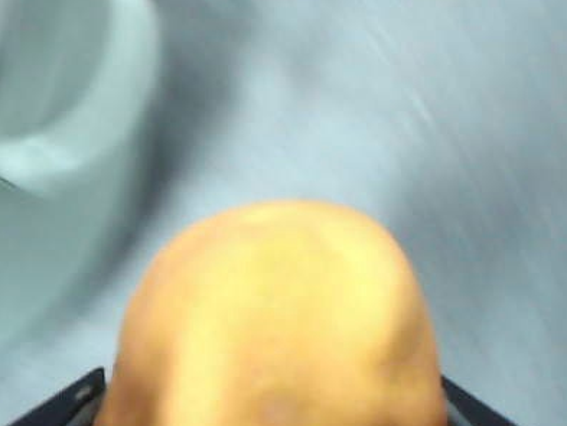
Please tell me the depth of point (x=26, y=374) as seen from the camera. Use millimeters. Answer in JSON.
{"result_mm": 290}
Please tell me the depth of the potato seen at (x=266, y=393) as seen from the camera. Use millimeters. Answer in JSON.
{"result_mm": 83}
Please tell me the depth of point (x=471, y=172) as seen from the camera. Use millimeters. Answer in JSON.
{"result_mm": 294}
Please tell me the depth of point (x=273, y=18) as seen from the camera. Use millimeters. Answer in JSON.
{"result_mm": 322}
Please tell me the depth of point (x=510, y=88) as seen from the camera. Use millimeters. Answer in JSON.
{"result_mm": 301}
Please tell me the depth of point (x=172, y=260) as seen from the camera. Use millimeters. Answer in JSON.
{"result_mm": 102}
